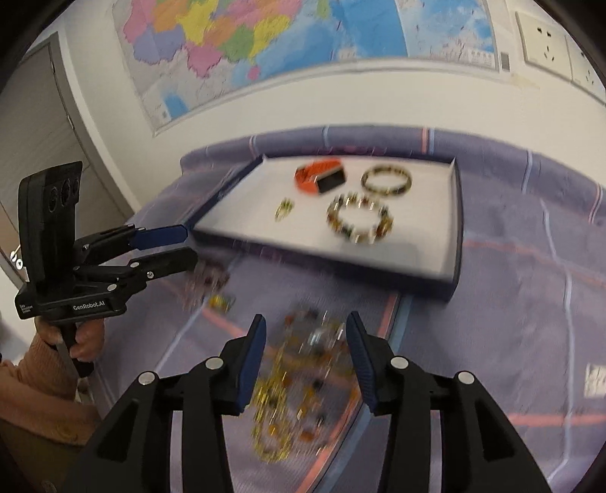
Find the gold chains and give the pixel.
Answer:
(298, 383)

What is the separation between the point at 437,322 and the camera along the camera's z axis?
13.9 centimetres

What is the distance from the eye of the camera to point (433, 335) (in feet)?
0.442

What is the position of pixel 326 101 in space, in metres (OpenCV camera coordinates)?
(0.037, -0.267, 0.316)

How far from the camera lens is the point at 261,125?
0.412 m

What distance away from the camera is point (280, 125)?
1.290 feet

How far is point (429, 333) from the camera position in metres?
0.137

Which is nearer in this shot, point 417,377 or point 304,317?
point 417,377

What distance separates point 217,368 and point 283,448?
88mm

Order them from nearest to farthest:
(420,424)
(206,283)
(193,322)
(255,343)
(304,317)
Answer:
1. (420,424)
2. (255,343)
3. (304,317)
4. (193,322)
5. (206,283)

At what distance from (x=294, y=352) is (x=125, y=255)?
1.183 ft

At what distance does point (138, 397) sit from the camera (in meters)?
0.051

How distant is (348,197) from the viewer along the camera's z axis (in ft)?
0.808

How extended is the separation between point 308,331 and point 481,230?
188mm

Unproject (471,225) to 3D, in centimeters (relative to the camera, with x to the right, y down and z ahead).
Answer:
(16.4, -3.6, 18.3)

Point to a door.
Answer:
(33, 126)

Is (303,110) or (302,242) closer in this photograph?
(302,242)

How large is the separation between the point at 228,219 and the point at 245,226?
0.138 feet

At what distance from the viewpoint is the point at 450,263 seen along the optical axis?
15.7 cm
